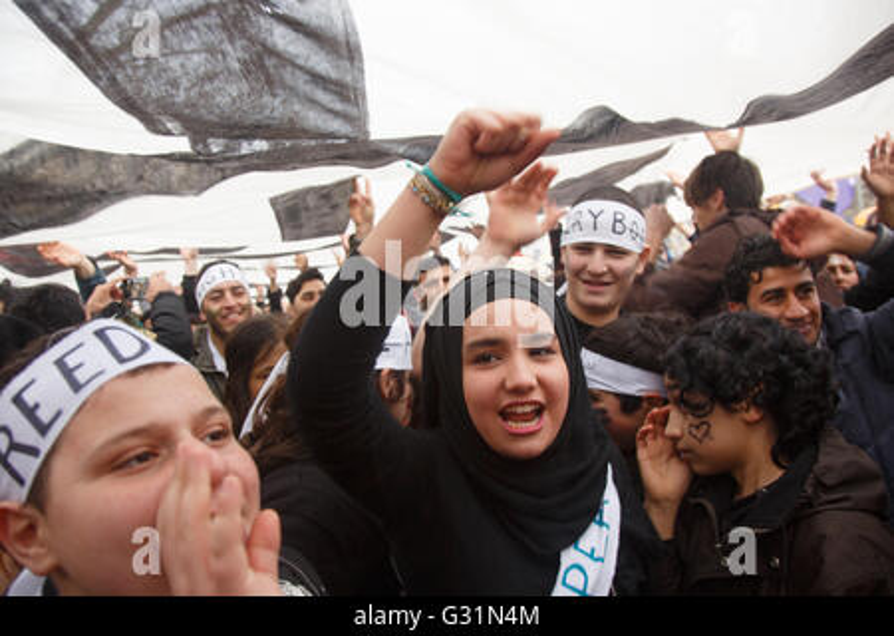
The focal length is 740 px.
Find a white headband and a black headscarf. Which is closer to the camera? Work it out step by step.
White headband: at (604, 225), depth ≈ 150.9 cm
Black headscarf: at (497, 477), depth ≈ 88.5 cm
Compare the depths: 88.5 < 150.9
Closer: black headscarf
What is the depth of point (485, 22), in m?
1.041
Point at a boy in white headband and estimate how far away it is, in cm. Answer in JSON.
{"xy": [628, 372], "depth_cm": 121.0}
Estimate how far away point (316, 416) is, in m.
0.809
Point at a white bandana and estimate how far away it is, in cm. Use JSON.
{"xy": [593, 551], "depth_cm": 87.5}
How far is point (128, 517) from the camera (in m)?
0.662
